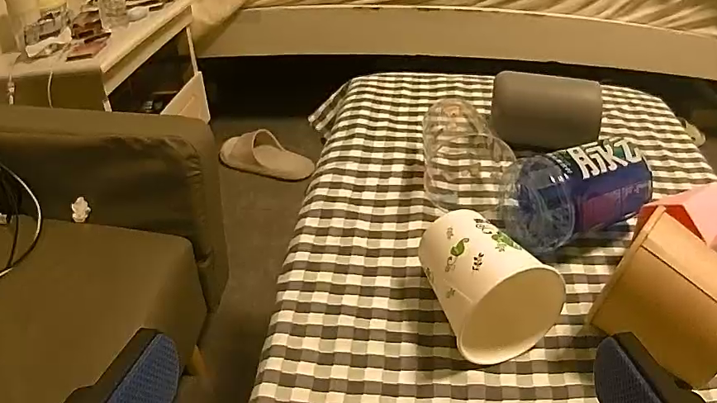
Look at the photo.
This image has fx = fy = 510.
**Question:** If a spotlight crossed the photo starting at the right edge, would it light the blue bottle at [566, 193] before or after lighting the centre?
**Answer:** before

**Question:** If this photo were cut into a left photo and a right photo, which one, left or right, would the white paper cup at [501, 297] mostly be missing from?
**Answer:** left

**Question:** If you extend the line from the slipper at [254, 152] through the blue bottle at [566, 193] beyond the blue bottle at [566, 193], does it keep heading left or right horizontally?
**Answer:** right

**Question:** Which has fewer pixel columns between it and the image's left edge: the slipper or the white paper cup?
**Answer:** the slipper

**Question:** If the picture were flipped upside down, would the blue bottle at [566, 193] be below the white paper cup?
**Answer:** yes

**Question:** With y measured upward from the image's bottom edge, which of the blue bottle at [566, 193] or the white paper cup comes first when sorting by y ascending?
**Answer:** the white paper cup

